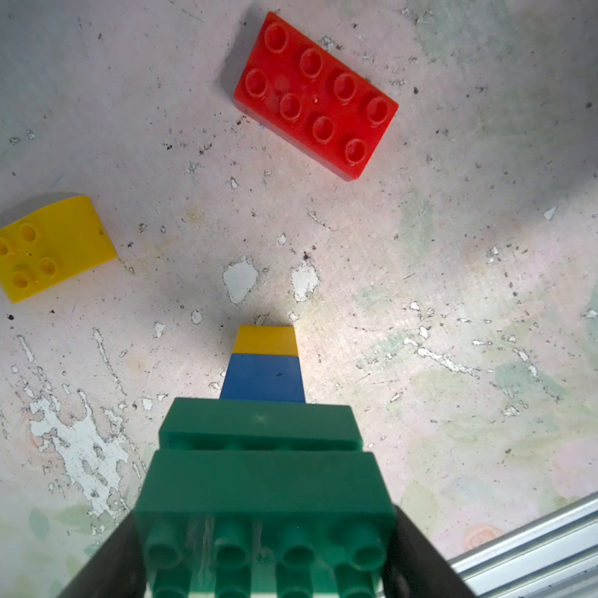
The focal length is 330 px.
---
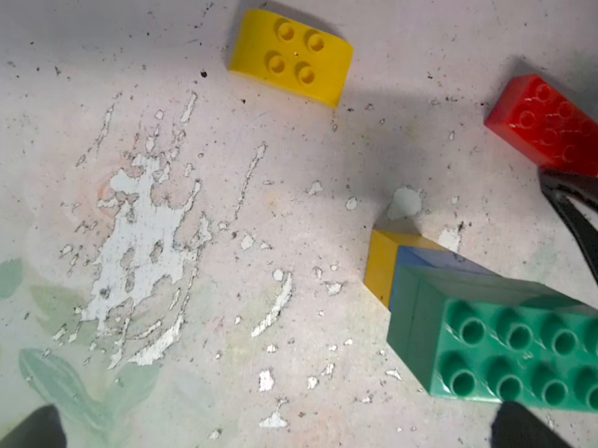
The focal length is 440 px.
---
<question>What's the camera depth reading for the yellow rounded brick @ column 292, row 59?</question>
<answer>about 22.3cm</answer>
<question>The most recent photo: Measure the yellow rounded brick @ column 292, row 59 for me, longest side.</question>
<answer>about 6.1cm</answer>
